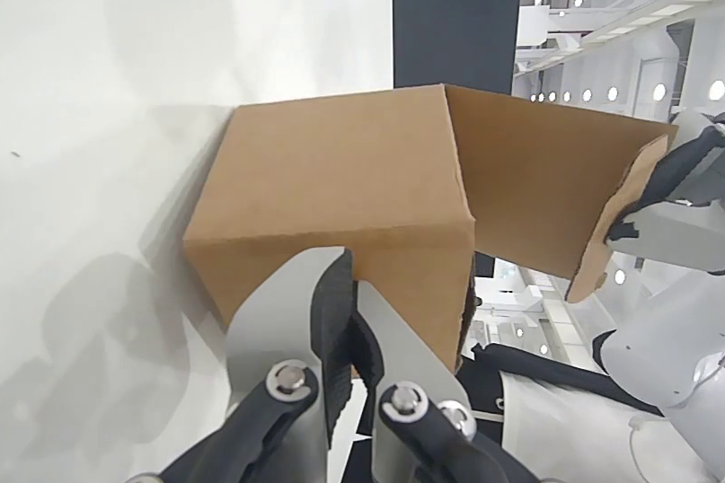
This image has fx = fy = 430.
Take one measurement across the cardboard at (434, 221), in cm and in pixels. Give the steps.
Physical size ≈ 15.4 cm
Opposite edges: (206, 180), (607, 253)
Apparent size = sqrt((607 - 206)^2 + (253 - 180)^2) = 408 px
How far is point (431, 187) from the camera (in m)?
0.120
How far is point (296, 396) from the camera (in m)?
0.077
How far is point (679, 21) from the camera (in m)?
5.469
